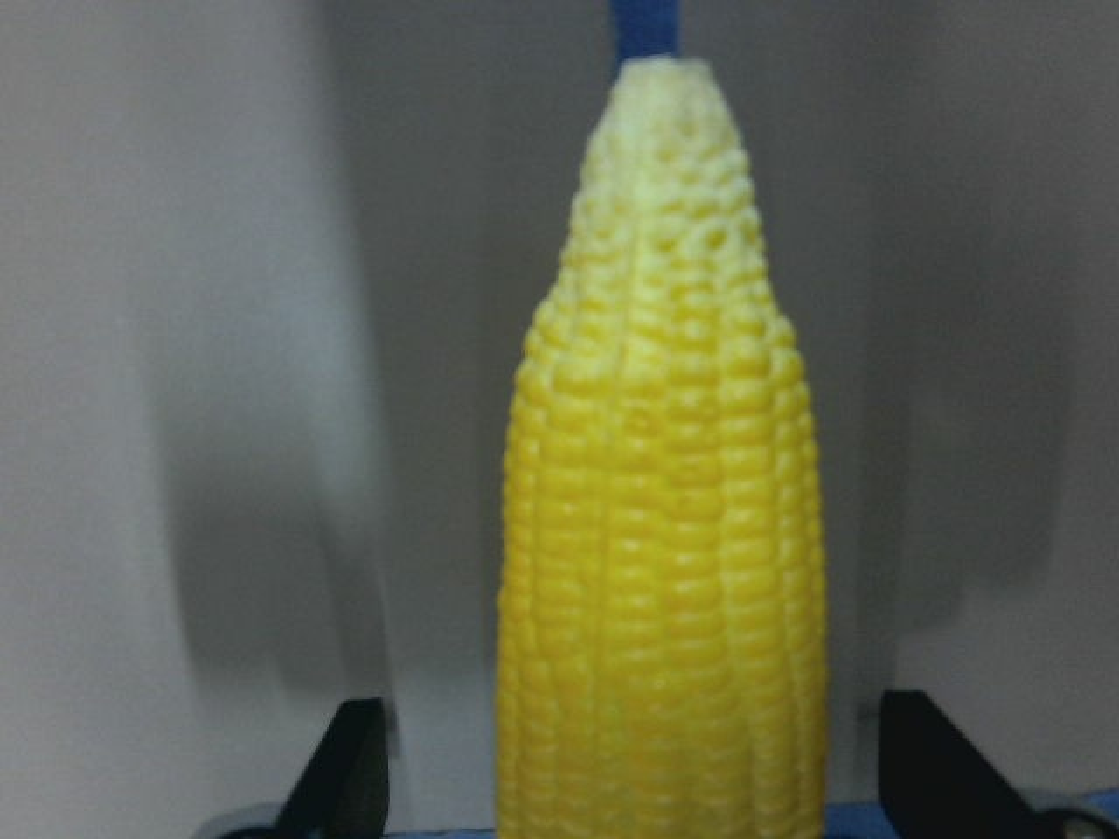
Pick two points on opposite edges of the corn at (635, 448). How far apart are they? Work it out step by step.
Actual size ≈ 4.4 cm
Edges: (507, 448), (815, 448)
Apparent size = 815 - 507 = 308 px
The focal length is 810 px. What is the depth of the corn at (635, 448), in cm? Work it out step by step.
Depth = focal length · actual size / apparent size = 810 · 4.4 / 308 = 11.6 cm
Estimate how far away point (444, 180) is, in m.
0.133
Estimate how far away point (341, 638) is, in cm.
15.6
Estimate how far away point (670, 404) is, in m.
0.106
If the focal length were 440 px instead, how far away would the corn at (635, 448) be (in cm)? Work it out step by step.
Depth = focal length · actual size / apparent size = 440 · 4.4 / 308 = 6.3 cm
